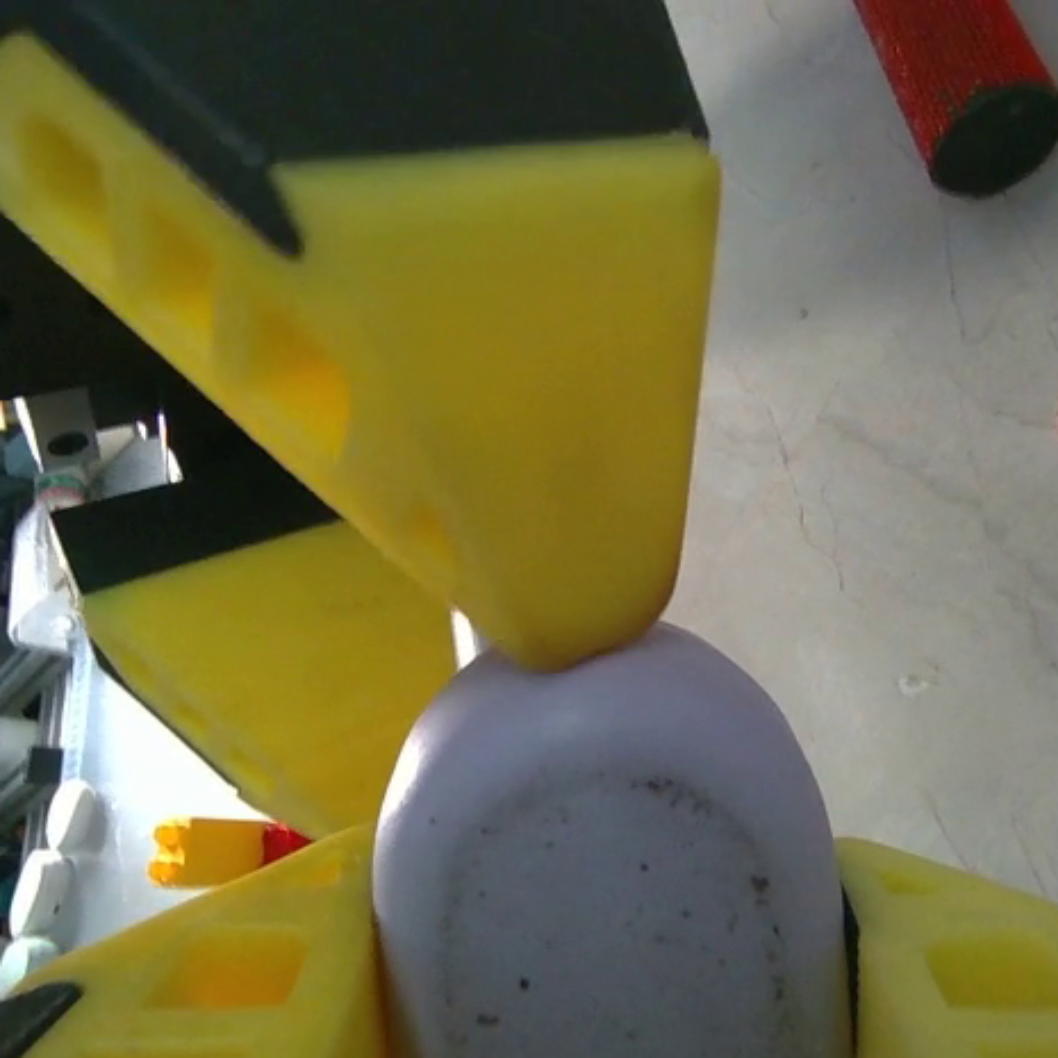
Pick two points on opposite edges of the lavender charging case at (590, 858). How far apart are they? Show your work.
True span ≈ 3.5 cm
Endpoints: (376, 858), (831, 858)
Span in the image = 831 - 376 = 455 px
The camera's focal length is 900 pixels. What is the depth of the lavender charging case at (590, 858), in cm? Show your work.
Depth = focal length * true span / span in the image = 900 * 3.5 / 455 = 6.9 cm
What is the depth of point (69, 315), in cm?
11.6
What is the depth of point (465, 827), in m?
0.07
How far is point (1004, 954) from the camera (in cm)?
6.6
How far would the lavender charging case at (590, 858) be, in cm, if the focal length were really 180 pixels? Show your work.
Depth = focal length * true span / span in the image = 180 * 3.5 / 455 = 1.4 cm
